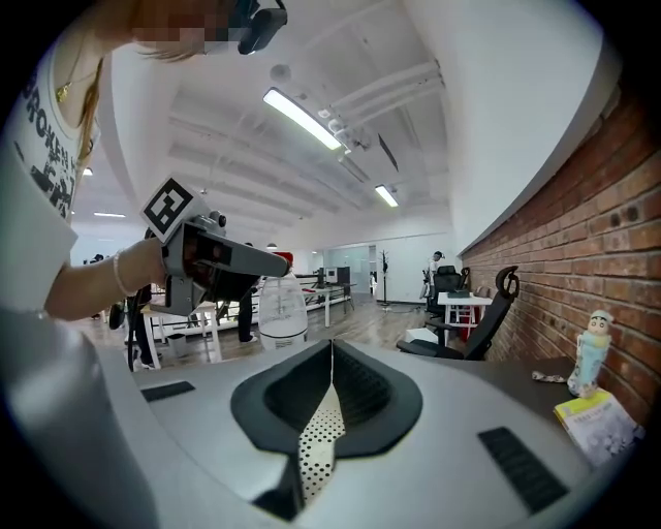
Prompt: Compute the depth difference, point (357,211) minus point (222,327). I need it in feet. Leave out the unit.
Response: 9.7

Prompt: Compute the depth difference, point (329,207) minus point (197,329). I need it in feet. Leave out the unit.
Response: 10.9

Prompt: Compute the depth difference, point (268,239) minus point (449,168). I need it in feet. Leave out the unit.
Response: 12.5

Prompt: I'm wondering how far point (268,239) is from point (357,211). I need it in feet. Leave out the unit.
Response: 12.3

Prompt: Find the depth of point (417,193). I need it in feet. Leave out the unit.
Response: 12.5

Prompt: How far is it from point (197,329) over to point (329,207)? I need it in feet. Leave out the unit.
Response: 17.1

